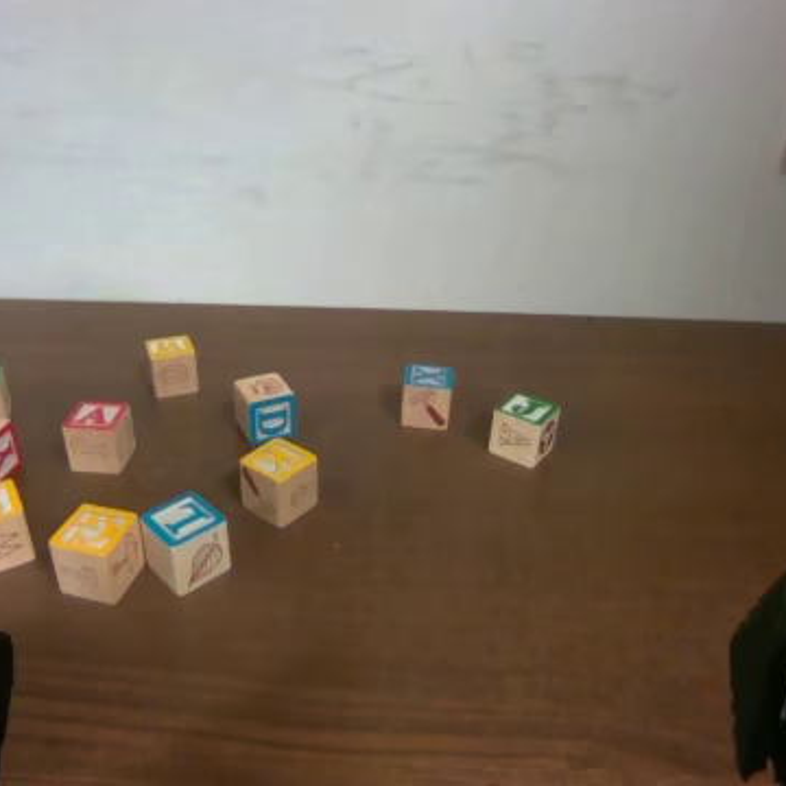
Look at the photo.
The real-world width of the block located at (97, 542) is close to forty-two millimetres.
